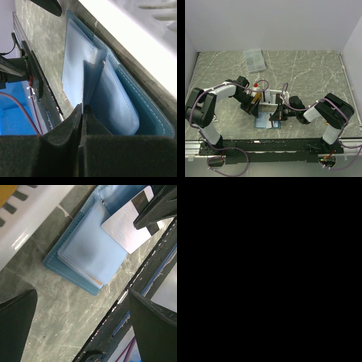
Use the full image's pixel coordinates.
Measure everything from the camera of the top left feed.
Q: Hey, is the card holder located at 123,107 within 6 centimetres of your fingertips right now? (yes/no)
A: yes
